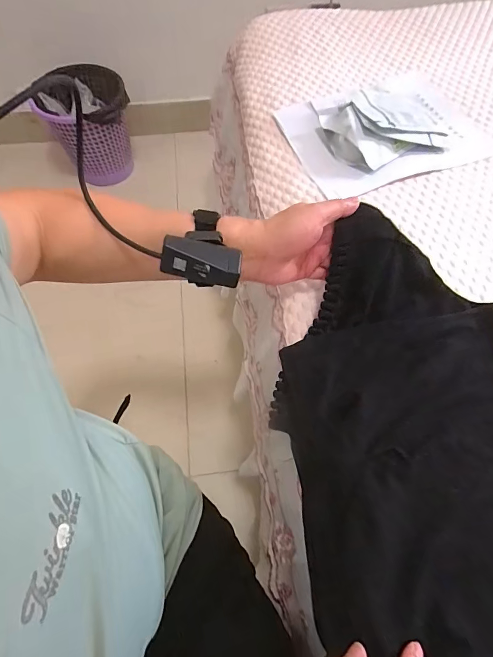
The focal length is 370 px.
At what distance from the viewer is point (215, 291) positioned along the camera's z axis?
1048 millimetres

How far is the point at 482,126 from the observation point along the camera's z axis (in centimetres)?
58.3

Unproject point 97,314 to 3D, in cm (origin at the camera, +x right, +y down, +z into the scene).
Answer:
(-41.7, -4.1, 102.8)

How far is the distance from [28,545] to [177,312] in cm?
90.7

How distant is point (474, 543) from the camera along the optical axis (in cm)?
33.4

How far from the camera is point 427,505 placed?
1.139 ft

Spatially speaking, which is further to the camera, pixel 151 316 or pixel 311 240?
pixel 151 316

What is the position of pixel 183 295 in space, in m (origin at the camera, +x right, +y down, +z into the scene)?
(-0.183, -0.095, 1.071)

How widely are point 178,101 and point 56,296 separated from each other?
752 mm

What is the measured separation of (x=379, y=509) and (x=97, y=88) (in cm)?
129.5

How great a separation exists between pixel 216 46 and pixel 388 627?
4.096 feet

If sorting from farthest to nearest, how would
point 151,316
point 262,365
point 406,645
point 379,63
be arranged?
1. point 151,316
2. point 379,63
3. point 262,365
4. point 406,645

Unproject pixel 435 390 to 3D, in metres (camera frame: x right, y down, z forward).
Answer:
(0.201, 0.066, 0.390)

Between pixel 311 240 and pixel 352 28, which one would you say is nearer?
pixel 311 240

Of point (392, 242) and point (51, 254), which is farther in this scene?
point (392, 242)

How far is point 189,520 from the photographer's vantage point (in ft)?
1.46

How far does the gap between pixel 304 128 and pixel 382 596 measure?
1.965ft

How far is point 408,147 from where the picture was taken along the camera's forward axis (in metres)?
0.55

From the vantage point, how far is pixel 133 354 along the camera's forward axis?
1.01 meters

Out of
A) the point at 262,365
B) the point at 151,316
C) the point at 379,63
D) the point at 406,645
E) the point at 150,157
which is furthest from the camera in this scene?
the point at 150,157

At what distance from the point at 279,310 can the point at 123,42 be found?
955 mm

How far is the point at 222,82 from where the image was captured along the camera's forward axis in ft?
2.68

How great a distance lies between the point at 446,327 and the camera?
41.6cm
